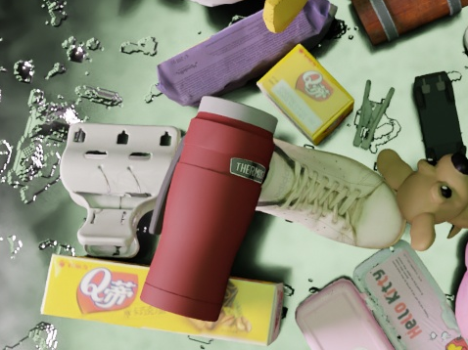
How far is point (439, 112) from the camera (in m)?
0.951
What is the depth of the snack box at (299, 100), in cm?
94.5
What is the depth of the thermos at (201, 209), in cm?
85.6
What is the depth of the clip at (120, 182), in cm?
97.0
